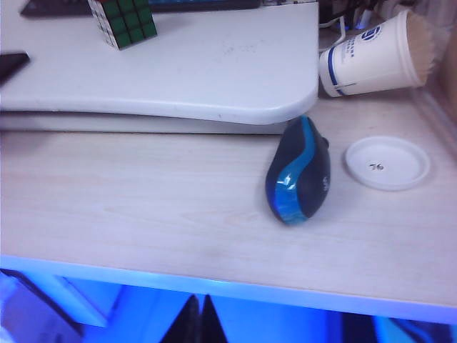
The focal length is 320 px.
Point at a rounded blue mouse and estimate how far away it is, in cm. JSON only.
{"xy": [298, 172], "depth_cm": 23.2}
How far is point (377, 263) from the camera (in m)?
0.23
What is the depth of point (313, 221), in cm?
26.4
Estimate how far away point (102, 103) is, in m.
0.34
